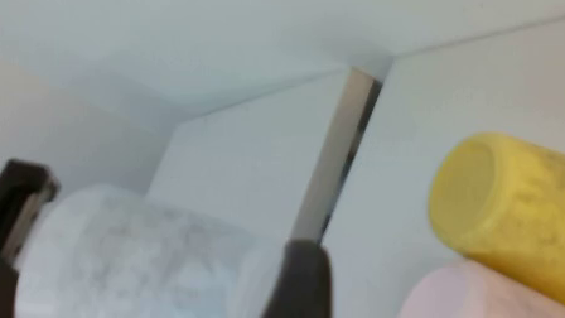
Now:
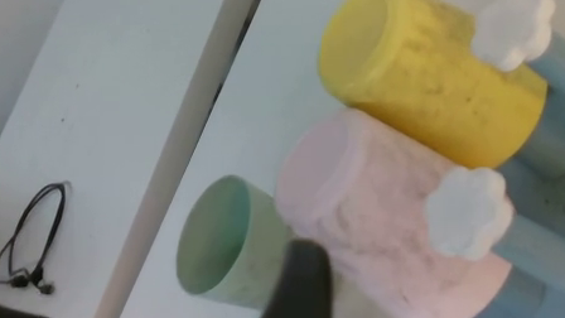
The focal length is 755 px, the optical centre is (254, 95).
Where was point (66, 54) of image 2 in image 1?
[175, 189]
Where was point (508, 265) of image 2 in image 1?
out of view
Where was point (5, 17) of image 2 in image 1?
[117, 153]
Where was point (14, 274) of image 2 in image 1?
out of view
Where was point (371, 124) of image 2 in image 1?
[487, 275]
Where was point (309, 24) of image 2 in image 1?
[413, 159]
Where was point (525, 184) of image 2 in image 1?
out of view
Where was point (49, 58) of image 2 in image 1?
[159, 193]
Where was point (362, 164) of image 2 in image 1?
out of view
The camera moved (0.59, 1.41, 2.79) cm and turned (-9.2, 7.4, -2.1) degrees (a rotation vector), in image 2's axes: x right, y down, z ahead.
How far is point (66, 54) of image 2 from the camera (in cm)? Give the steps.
Match in image 1: (175, 189)
Lens distortion: small
Without the rotation = (175, 189) rotated by (9.2, -7.4, 2.1) degrees = (74, 63)
Shift in y = 63 - 54 = 9 px, too small to triangulate
Depth by eye: about 122.9 cm
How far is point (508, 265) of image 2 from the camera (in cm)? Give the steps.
Match in image 1: out of view, so can't triangulate
Depth by eye: about 31.9 cm
